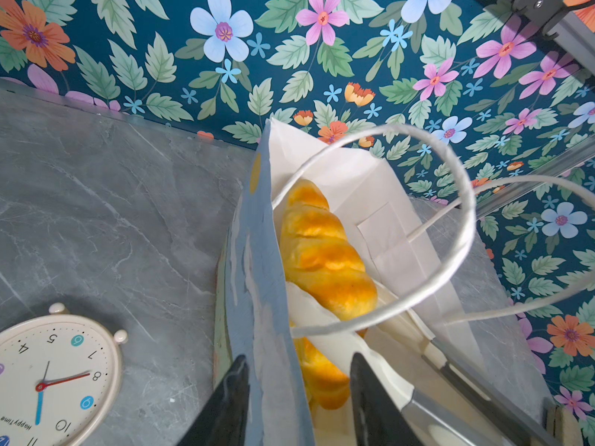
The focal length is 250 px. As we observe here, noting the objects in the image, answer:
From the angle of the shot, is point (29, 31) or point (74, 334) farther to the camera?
point (29, 31)

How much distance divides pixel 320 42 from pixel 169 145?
30.6 centimetres

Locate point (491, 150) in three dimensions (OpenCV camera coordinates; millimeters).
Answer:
(484, -168, 613)

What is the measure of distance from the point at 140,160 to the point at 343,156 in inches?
14.41

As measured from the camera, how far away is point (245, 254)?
177 mm

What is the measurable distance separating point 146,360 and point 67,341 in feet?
0.266

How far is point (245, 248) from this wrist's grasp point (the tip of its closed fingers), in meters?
0.101

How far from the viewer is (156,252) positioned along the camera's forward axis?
0.363 m

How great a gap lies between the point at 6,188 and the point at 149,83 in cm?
24.2

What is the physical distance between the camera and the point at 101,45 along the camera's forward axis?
0.382 m

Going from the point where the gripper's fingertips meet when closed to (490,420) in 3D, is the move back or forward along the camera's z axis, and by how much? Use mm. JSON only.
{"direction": "forward", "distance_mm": 44}

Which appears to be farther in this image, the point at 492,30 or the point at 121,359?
the point at 492,30

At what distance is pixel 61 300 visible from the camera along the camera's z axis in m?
0.297

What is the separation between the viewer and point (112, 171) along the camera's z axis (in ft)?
1.291

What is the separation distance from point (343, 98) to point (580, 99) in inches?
19.58

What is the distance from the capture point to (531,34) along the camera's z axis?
0.404 meters

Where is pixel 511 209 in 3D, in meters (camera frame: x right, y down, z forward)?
(0.652, -0.038, 0.747)

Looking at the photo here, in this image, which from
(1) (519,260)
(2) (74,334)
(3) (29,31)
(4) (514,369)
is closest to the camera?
(2) (74,334)

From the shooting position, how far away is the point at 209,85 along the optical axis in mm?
441

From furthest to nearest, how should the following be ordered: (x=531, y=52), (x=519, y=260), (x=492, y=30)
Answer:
1. (x=519, y=260)
2. (x=531, y=52)
3. (x=492, y=30)

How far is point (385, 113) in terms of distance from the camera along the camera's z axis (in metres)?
0.509

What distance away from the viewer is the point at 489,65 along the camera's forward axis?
443 mm

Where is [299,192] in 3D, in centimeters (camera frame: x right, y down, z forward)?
(0.2, -2.3, 20.7)

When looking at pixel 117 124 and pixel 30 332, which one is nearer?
pixel 30 332

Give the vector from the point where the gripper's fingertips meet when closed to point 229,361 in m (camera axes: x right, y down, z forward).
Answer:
(-0.059, 0.059, 0.119)

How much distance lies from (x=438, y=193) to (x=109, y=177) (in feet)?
2.604

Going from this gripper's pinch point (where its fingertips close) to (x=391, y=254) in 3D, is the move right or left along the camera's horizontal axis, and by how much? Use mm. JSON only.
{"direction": "right", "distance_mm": 83}
